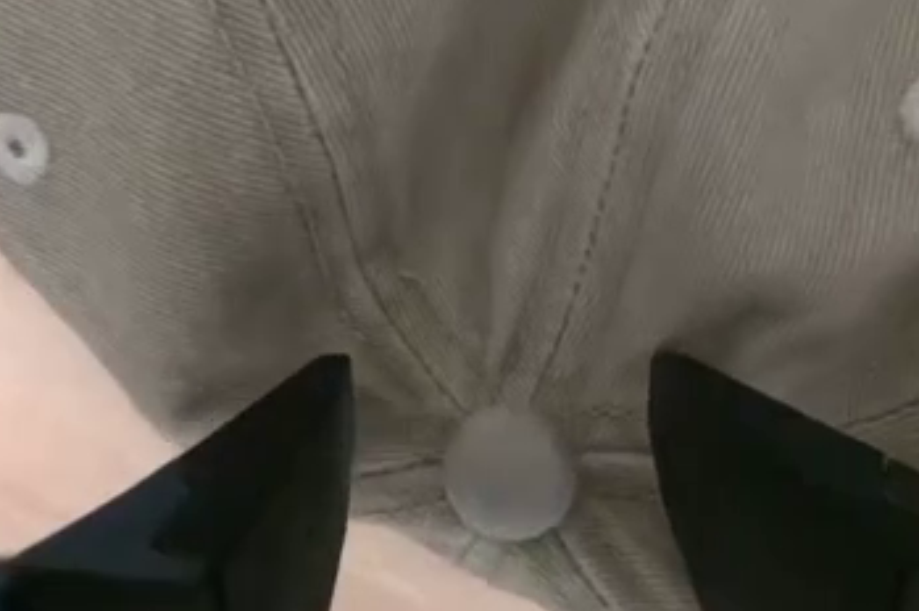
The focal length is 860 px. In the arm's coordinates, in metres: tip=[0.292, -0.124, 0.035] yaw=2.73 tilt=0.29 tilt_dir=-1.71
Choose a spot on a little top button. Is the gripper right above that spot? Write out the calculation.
Little top button: at (504, 472)
Where the gripper would land: (510, 393)
Error right in the image ≈ -0.001 m
Error up in the image ≈ -0.010 m
Image right, in the arm's axes = (cos(yaw), sin(yaw)) = (cos(2.73), sin(2.73)) = (-0.916, 0.400)
Image up, in the arm's axes = (-sin(yaw), cos(yaw)) = (-0.400, -0.916)
Move = error right × image right + error up × image up = -0.001 × (-0.916, 0.400) + (-0.010) × (-0.400, -0.916) = (0.005, 0.009) m
New position = tip + move = (0.292, -0.124) + (0.005, 0.009) = (0.297, -0.115) m
Distance to move = √(0.005² + 0.009²) = 0.010 m
Lined up (within 0.02 m)? 0.010 < 0.02, so yes
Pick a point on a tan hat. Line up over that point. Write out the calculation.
Tan hat: at (688, 114)
Where the gripper would land: (510, 393)
Error right in the image ≈ 0.020 m
Error up in the image ≈ 0.035 m
Image right, in the arm's axes = (cos(yaw), sin(yaw)) = (cos(2.73), sin(2.73)) = (-0.916, 0.400)
Image up, in the arm's axes = (-sin(yaw), cos(yaw)) = (-0.400, -0.916)
Move = error right × image right + error up × image up = 0.020 × (-0.916, 0.400) + 0.035 × (-0.400, -0.916) = (-0.032, -0.024) m
New position = tip + move = (0.292, -0.124) + (-0.032, -0.024) = (0.260, -0.148) m
Distance to move = √((-0.032)² + (-0.024)²) = 0.040 m
Already lined up (within 0.02 m)? 0.040 ≥ 0.02, so no
